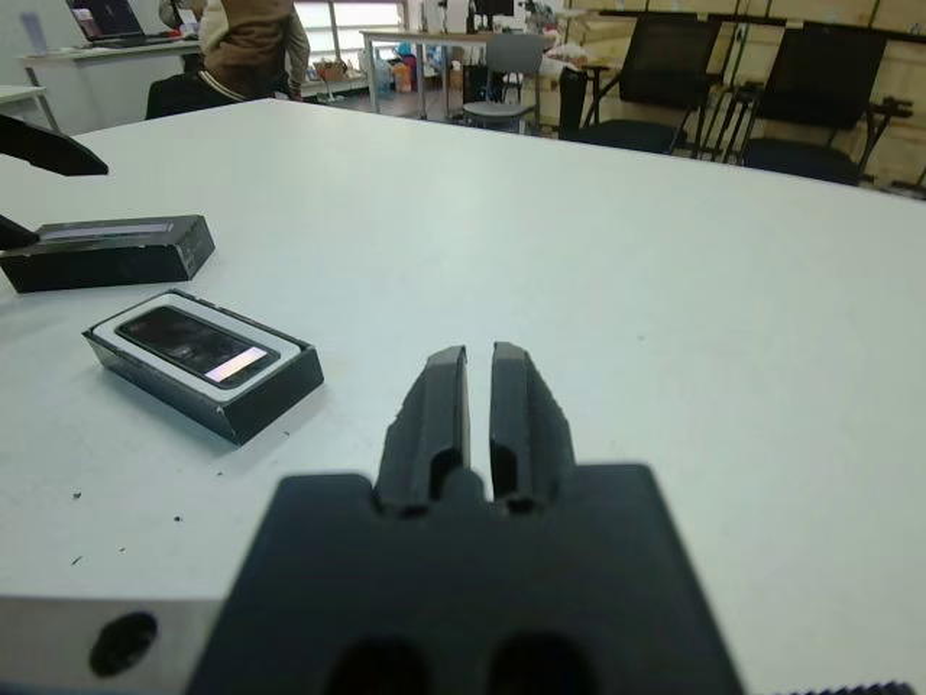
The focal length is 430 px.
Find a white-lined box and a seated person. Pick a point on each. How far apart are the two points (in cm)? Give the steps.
White-lined box: at (269, 398), depth ≈ 18.8 cm
Seated person: at (255, 38), depth ≈ 185.0 cm
Offset in the image plane ≈ 171.5 cm
Depth offset = 185.0 − 18.8 = 166.2 cm
Distance = √(offset in the image plane² + depth offset²) = √(171.5² + 166.2²) = 238.8 cm
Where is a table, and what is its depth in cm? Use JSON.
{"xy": [695, 262], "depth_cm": 35.3}
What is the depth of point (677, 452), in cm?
18.9
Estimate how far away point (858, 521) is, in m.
0.163
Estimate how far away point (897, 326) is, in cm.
28.4
